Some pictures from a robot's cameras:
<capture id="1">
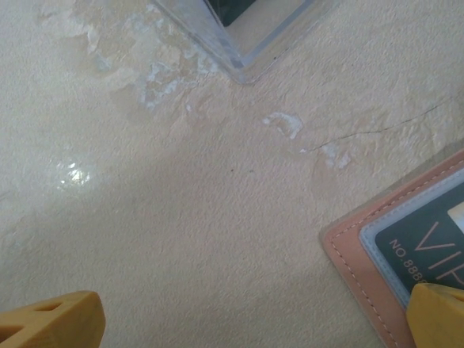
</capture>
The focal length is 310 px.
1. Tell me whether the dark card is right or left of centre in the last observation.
right
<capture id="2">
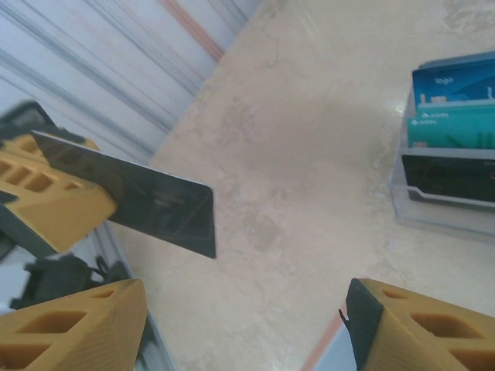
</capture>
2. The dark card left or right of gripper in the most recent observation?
left
